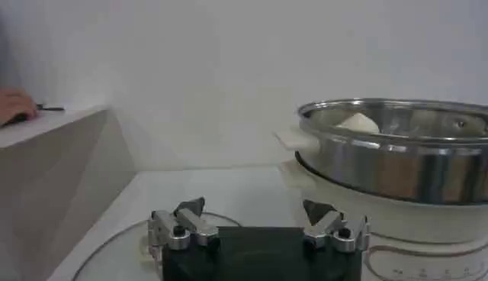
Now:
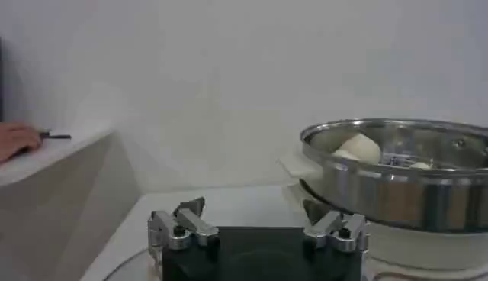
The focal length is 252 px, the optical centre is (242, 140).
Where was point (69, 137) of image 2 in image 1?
[63, 110]
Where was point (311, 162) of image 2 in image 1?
[308, 135]
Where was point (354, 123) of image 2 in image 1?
[353, 102]
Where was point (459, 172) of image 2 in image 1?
[458, 141]
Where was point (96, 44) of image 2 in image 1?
[90, 15]
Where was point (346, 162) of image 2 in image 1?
[344, 133]
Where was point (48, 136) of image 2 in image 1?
[42, 108]
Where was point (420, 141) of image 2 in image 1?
[420, 122]
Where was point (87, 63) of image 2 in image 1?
[81, 35]
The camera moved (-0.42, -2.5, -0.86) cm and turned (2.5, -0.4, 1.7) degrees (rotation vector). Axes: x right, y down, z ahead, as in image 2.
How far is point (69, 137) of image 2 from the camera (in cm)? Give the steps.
Same point in image 1: (63, 110)
Lens distortion: small
Without the rotation = (63, 110) rotated by (-2.5, 0.4, -1.7) degrees = (66, 126)
Shift in y = 126 − 137 = -11 px
Pixels from centre = 126 − 140 = -14 px
Depth = (focal length × move down − pixels from centre × move ahead) / shift = (252 × (-2.5) − (-14) × (-0.86)) / (-11) = (-630 − 12.04) / (-11) = -642.04 / (-11) = 58.4 cm
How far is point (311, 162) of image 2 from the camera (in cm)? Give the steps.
Same point in image 1: (308, 135)
Lens distortion: small
Without the rotation = (308, 135) rotated by (-2.5, 0.4, -1.7) degrees = (310, 144)
Shift in y = 144 − 162 = -18 px
Pixels from centre = 144 − 140 = 4 px
Depth = (focal length × move down − pixels from centre × move ahead) / shift = (252 × (-2.5) − 4 × (-0.86)) / (-18) = (-630 − (-3.44)) / (-18) = -626.56 / (-18) = 34.8 cm
